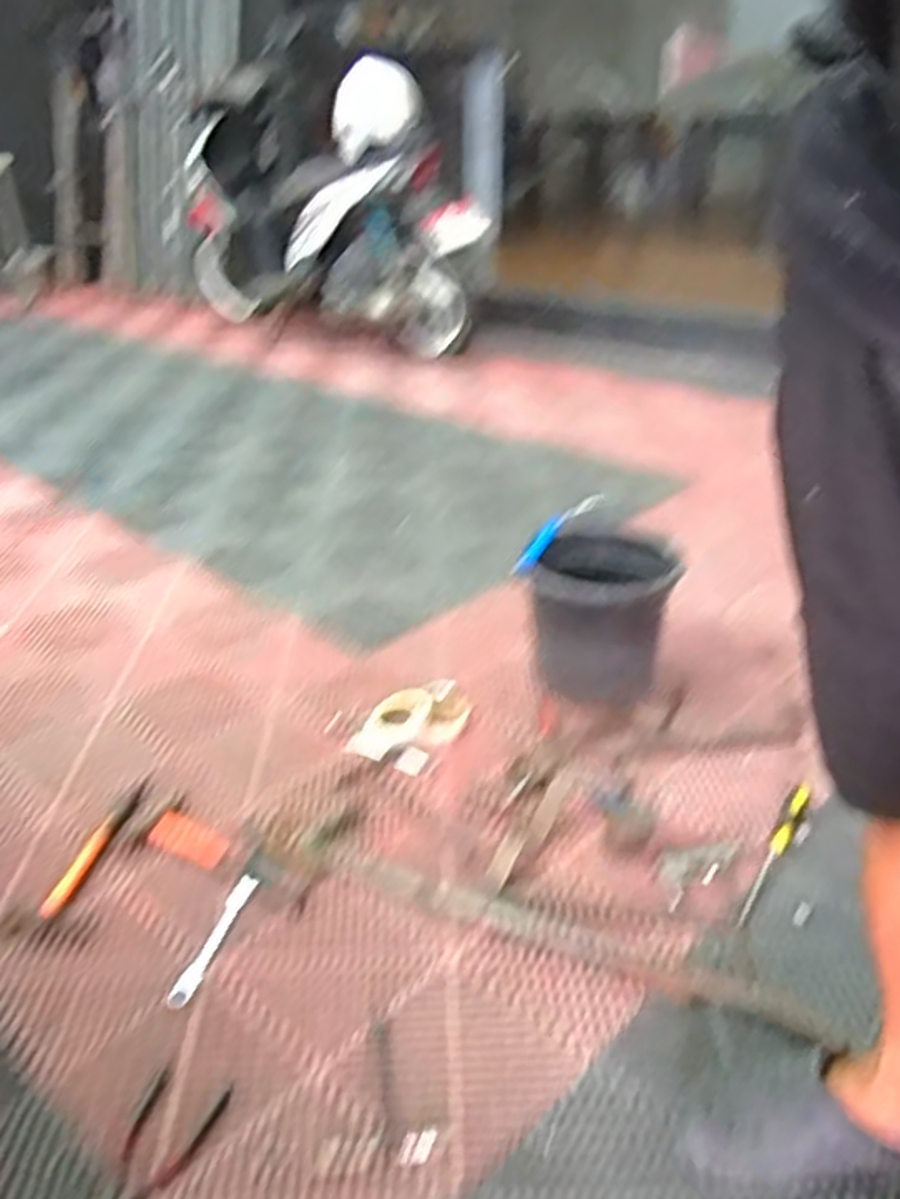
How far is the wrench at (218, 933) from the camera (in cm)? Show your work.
Edge pixels: (253, 876), (172, 1010)
Real span parallel to the image plane ≈ 18.4 cm
Span in pixels = √((253 − 172)² + (1010 − 876)²) = 157 px
Focal length ≈ 940 px
Depth = focal length × real span ÷ span in pixels = 940 × 18.4 ÷ 157 = 110.2 cm
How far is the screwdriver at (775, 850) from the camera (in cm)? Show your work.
Edge pixels: (807, 785), (743, 928)
Real span parallel to the image plane ≈ 20.3 cm
Span in pixels = √((807 − 743)² + (928 − 785)²) = 157 px
Depth = focal length × real span ÷ span in pixels = 940 × 20.3 ÷ 157 = 121.5 cm
